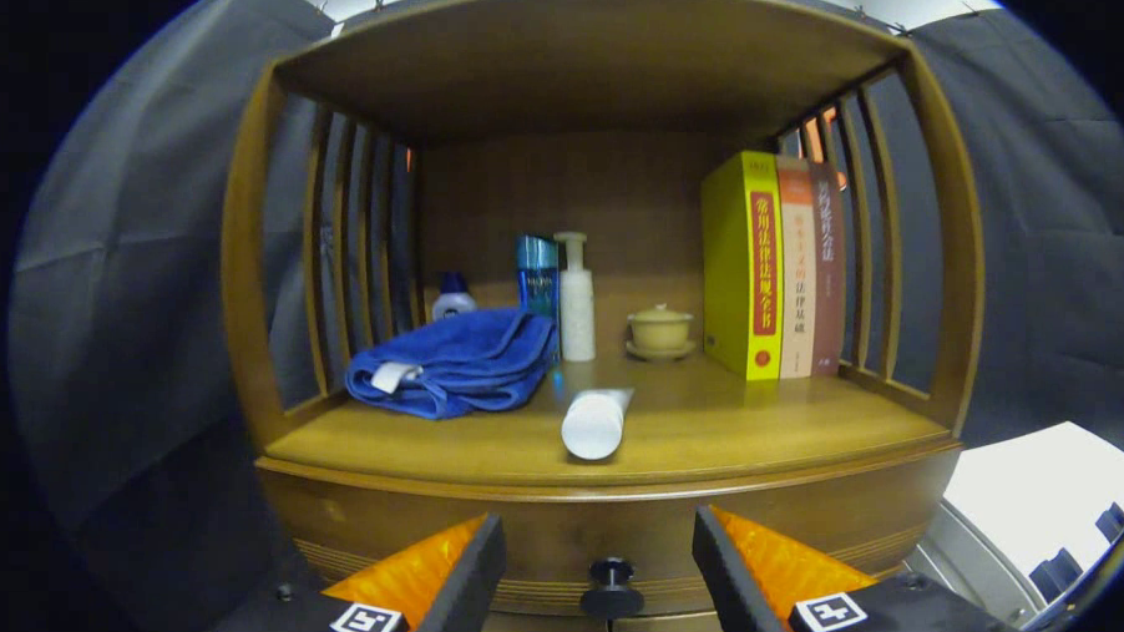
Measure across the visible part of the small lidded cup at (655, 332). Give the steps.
True size: about 7.7 cm
Edge pixels: (627, 332), (690, 332)
Size in the image = 690 - 627 = 63 px
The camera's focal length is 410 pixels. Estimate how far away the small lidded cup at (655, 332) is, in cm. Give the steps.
Depth = focal length * true size / size in the image = 410 * 7.7 / 63 = 50.1 cm
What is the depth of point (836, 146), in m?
0.362
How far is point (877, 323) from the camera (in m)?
0.351
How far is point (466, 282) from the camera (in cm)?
54.1
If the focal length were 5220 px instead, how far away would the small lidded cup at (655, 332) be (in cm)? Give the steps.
Depth = focal length * true size / size in the image = 5220 * 7.7 / 63 = 638.0 cm
